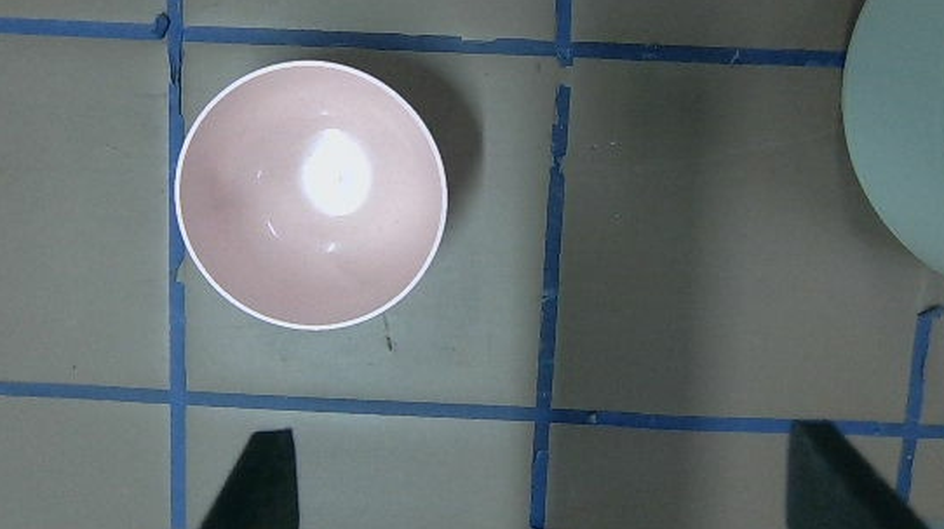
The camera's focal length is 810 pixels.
Seen from the wrist camera, the pink bowl at (312, 195) is offset from the fingertips by 4.5 inches to the left.
The pink bowl at (312, 195) lies ahead of the gripper tips, along the gripper axis, by 13.7 inches.
